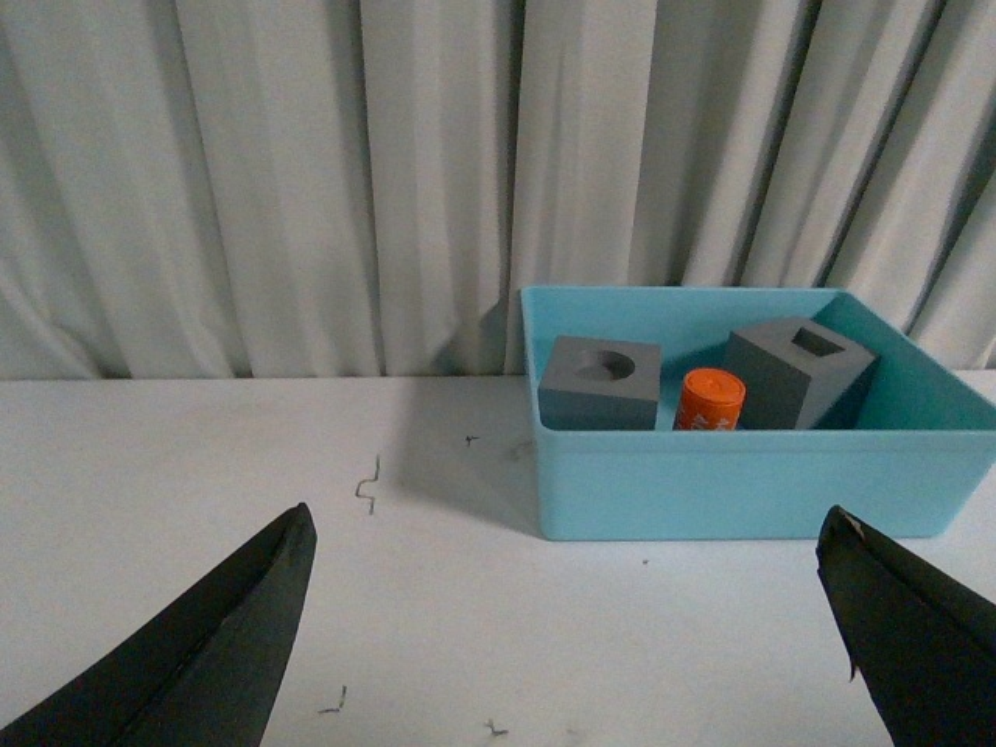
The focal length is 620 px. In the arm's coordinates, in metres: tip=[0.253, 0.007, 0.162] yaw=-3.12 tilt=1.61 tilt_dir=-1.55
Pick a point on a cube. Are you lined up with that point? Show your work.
Cube: at (599, 385)
Where the gripper would land if it went straight down: below the picture
Gap right in the picture: about 0.072 m
Gap up in the picture: about 0.323 m
Picture right, in the arm's axes = (cos(yaw), sin(yaw)) = (cos(-3.12), sin(-3.12)) = (-1.000, -0.022)
Picture up, in the arm's axes = (-sin(yaw), cos(yaw)) = (0.022, -1.000)
Move = gap right * picture right + gap up * picture up = 0.072 * (-1.000, -0.022) + 0.323 * (0.022, -1.000) = (-0.065, -0.325) m
Goal = tip + move = (0.253, 0.007) + (-0.065, -0.325) = (0.188, -0.318) m
Length of the move = sqrt((-0.065)^2 + (-0.325)^2) = 0.331 m
Lined up (within 0.02 m)? 0.331 >= 0.02, so no
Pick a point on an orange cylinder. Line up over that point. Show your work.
Orange cylinder: at (710, 405)
Where the gripper would land if it went straight down: below the picture
Gap right in the picture: about 0.155 m
Gap up in the picture: about 0.316 m
Picture right, in the arm's axes = (cos(yaw), sin(yaw)) = (cos(-3.12), sin(-3.12)) = (-1.000, -0.022)
Picture up, in the arm's axes = (-sin(yaw), cos(yaw)) = (0.022, -1.000)
Move = gap right * picture right + gap up * picture up = 0.155 * (-1.000, -0.022) + 0.316 * (0.022, -1.000) = (-0.148, -0.319) m
Goal = tip + move = (0.253, 0.007) + (-0.148, -0.319) = (0.105, -0.312) m
Length of the move = sqrt((-0.148)^2 + (-0.319)^2) = 0.352 m
Lined up already (within 0.02 m)? 0.352 >= 0.02, so no
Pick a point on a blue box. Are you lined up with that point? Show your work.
Blue box: at (613, 498)
Where the gripper would land if it went straight down: below the picture
Gap right in the picture: about 0.076 m
Gap up in the picture: about 0.252 m
Picture right, in the arm's axes = (cos(yaw), sin(yaw)) = (cos(-3.12), sin(-3.12)) = (-1.000, -0.022)
Picture up, in the arm's axes = (-sin(yaw), cos(yaw)) = (0.022, -1.000)
Move = gap right * picture right + gap up * picture up = 0.076 * (-1.000, -0.022) + 0.252 * (0.022, -1.000) = (-0.070, -0.254) m
Goal = tip + move = (0.253, 0.007) + (-0.070, -0.254) = (0.183, -0.247) m
Length of the move = sqrt((-0.070)^2 + (-0.254)^2) = 0.263 m
Lined up (within 0.02 m)? 0.263 >= 0.02, so no
